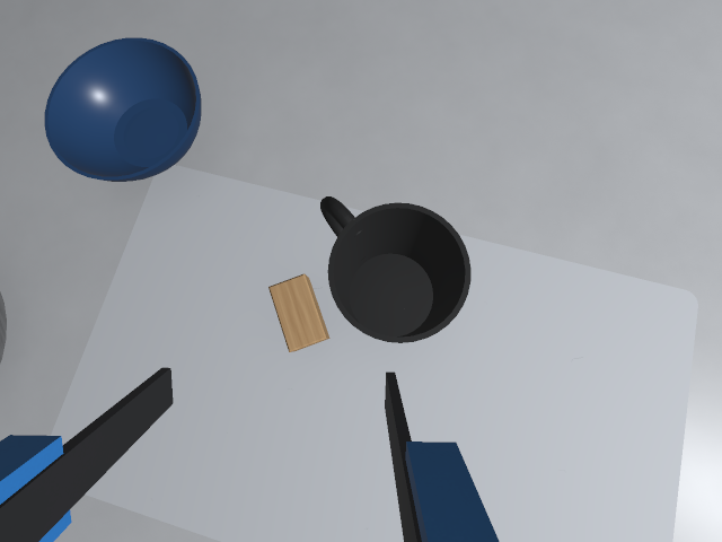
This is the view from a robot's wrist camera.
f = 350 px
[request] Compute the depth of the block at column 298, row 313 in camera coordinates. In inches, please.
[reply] About 10.7 inches from the camera.
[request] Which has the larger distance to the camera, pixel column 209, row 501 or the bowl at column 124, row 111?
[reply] The bowl at column 124, row 111, I'd say.
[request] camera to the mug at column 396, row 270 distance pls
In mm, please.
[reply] The camera is 295 millimeters from the mug at column 396, row 270.
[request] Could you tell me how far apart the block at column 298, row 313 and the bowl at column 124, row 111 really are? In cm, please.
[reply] Approximately 26.0 centimeters.
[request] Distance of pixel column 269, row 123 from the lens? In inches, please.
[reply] It's about 13.0 inches away.
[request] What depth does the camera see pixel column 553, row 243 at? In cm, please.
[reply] It's 29.8 centimeters away.
